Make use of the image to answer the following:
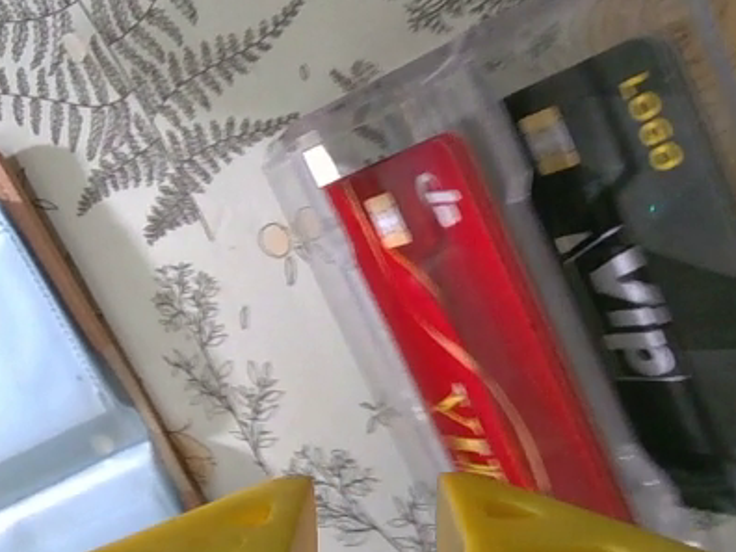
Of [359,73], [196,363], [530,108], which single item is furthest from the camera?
[196,363]

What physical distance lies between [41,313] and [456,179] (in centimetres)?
11.4

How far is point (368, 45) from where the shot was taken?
0.17 meters

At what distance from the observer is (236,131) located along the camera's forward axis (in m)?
0.17

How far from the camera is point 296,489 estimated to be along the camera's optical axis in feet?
0.28

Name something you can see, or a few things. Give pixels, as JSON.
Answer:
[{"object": "clear tray", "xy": [474, 49]}]

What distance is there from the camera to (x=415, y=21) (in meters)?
0.16

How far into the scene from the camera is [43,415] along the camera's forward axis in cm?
18.5

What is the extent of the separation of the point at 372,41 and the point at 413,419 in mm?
92

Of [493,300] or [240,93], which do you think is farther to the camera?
[240,93]

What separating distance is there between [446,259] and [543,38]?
0.141 ft

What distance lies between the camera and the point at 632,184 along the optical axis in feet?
0.39

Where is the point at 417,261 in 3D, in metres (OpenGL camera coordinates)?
(0.010, 0.003, -0.142)

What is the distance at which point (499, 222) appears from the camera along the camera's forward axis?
0.12m

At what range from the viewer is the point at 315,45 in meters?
0.17

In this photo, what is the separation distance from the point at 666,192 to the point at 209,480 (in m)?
0.14

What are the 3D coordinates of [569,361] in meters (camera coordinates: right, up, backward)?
(0.034, -0.015, -0.125)
